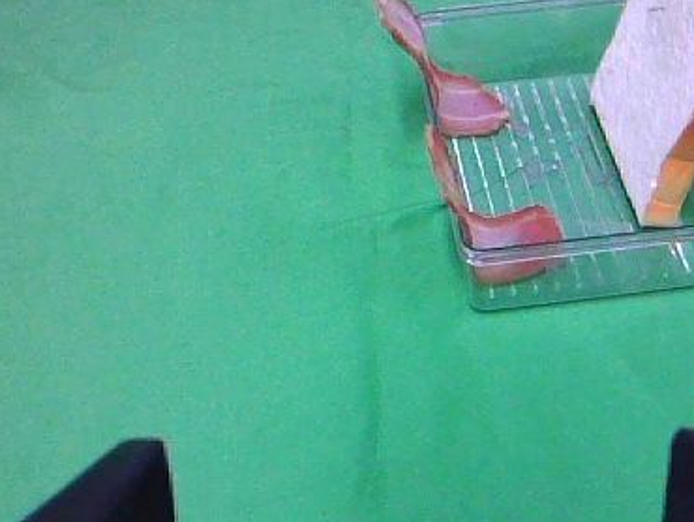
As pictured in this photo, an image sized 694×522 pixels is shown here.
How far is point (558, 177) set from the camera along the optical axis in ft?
1.642

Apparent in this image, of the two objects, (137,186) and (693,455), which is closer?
(693,455)

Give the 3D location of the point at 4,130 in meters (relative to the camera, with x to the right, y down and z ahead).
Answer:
(-0.200, -0.077, 0.563)

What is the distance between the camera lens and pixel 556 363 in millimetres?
424

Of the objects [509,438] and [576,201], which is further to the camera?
[576,201]

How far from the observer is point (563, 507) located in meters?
0.378

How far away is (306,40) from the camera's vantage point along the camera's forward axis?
60.0cm

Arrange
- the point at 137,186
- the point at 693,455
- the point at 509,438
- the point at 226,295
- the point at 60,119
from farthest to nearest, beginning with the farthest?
the point at 60,119
the point at 137,186
the point at 226,295
the point at 509,438
the point at 693,455

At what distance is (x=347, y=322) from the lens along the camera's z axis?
44.9 centimetres

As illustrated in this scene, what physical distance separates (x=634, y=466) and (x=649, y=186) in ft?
0.476

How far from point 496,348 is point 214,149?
0.685ft

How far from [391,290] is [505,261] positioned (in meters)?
0.071

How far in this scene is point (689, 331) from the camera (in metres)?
0.429

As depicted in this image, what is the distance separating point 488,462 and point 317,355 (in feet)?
0.315

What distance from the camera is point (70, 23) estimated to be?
63.0cm

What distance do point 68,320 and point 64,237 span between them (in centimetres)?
5.7

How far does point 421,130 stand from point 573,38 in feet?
0.353

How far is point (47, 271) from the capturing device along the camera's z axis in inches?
19.16

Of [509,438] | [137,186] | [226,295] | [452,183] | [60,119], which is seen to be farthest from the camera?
[60,119]

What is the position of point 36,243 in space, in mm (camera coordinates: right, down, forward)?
(-162, -9, 500)

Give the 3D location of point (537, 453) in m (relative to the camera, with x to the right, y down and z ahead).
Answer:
(0.082, 0.083, 0.395)

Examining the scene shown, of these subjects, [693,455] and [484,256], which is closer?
[693,455]

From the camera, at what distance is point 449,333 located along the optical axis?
0.440 metres
